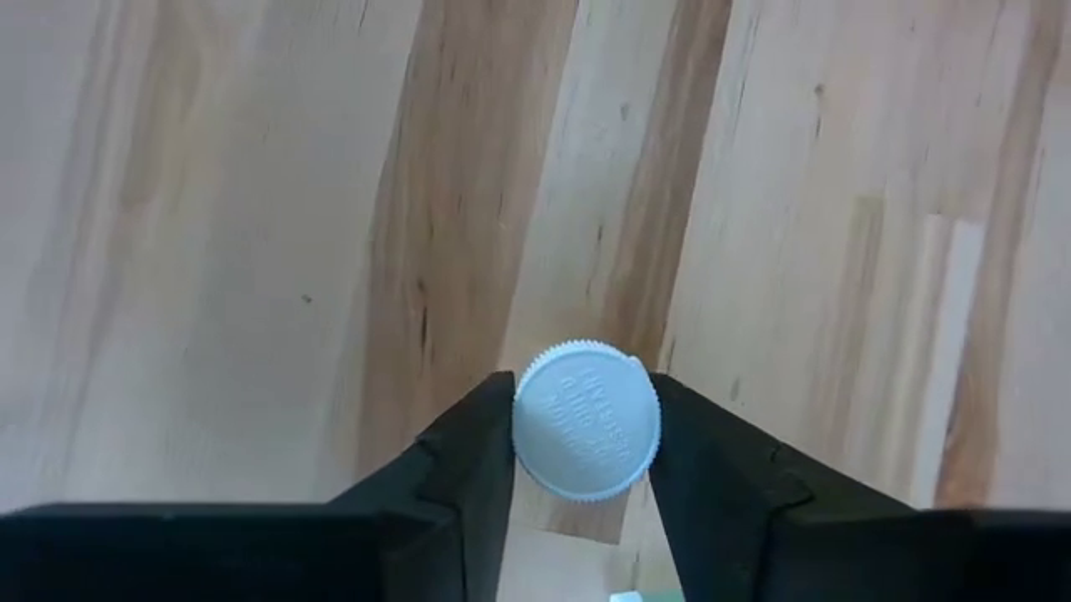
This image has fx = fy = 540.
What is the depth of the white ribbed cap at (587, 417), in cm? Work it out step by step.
Real size ≈ 2.7 cm
Opposite edges: (587, 340), (587, 500)
Size in pixels = 500 - 340 = 160 px
Distance from the camera = focal length × real size / size in pixels = 540 × 2.7 / 160 = 9.1 cm
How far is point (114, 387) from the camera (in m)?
0.151
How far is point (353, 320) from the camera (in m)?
0.154
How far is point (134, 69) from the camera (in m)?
0.153
